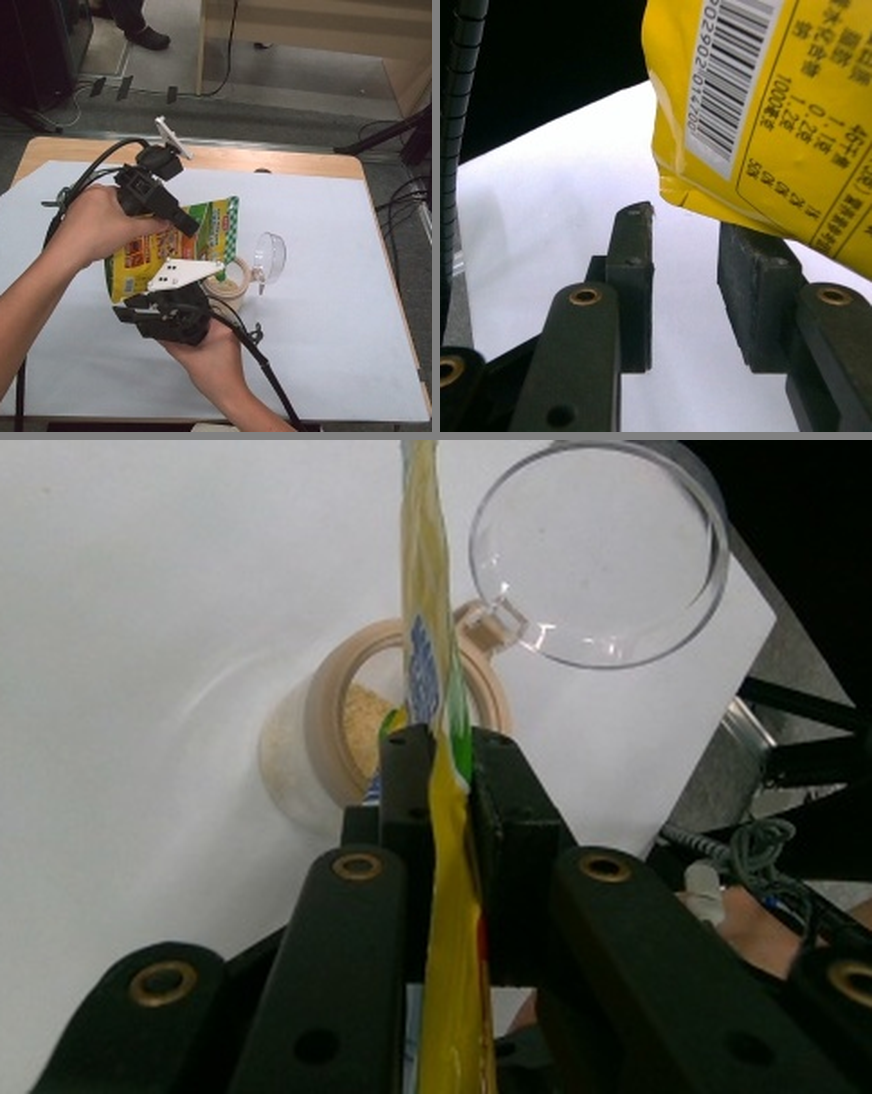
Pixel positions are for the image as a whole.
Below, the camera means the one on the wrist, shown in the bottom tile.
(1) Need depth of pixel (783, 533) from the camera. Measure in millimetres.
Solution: About 1234 millimetres
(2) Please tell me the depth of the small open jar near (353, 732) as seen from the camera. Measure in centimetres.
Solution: About 21.9 centimetres
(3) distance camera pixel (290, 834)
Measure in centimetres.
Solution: About 28.2 centimetres
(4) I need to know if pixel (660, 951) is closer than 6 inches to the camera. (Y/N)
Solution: Y
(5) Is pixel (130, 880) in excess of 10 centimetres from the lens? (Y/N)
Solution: Y
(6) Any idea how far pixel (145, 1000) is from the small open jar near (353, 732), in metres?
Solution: About 0.169 metres
